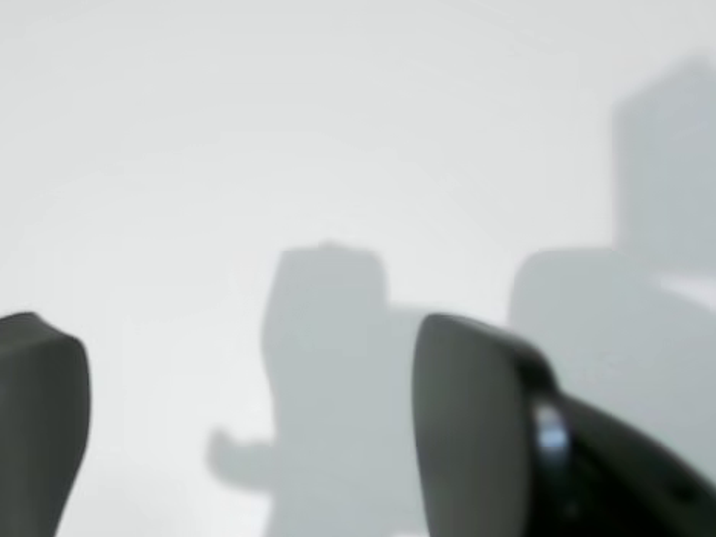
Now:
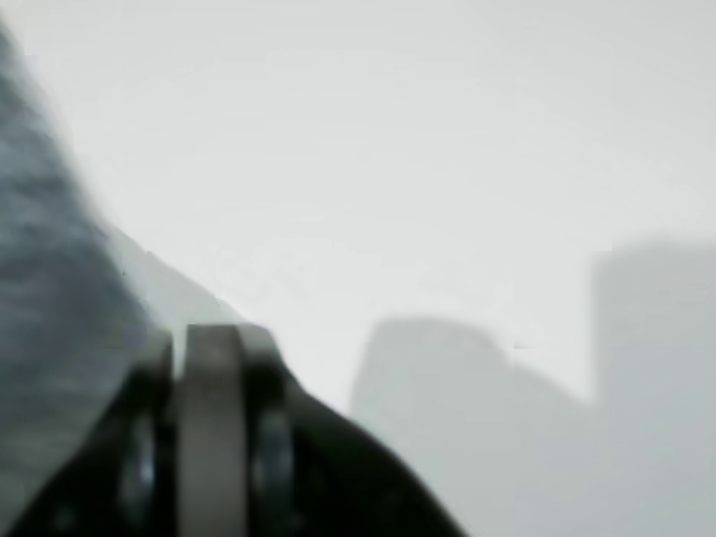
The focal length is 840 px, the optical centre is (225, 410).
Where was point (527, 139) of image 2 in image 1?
out of view
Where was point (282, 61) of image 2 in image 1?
out of view
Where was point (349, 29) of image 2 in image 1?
out of view
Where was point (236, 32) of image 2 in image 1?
out of view
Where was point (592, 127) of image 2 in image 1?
out of view
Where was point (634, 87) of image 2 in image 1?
out of view
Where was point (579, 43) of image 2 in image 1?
out of view
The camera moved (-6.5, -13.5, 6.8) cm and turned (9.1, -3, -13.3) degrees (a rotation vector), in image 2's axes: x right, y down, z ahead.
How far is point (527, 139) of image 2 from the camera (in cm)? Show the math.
In image 1: out of view, so can't triangulate
Depth by eye ≈ 22.2 cm
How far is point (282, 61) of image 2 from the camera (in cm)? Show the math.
In image 1: out of view, so can't triangulate
Depth by eye ≈ 24.7 cm
